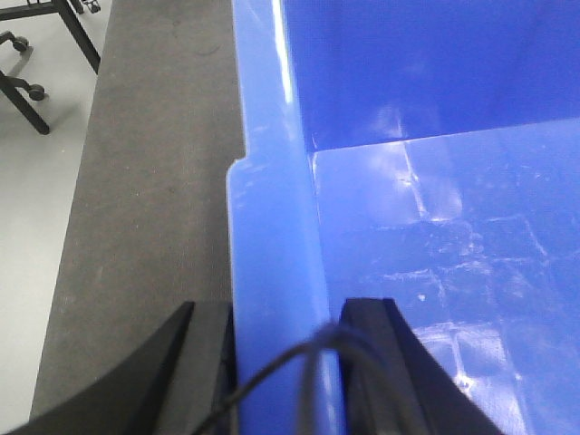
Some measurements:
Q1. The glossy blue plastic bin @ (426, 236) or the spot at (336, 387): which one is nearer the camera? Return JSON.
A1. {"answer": "spot at (336, 387)"}

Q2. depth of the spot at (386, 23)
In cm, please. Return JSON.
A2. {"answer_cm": 23}

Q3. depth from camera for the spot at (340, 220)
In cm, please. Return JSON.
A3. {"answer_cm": 30}

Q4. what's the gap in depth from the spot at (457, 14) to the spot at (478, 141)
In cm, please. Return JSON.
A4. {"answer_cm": 9}

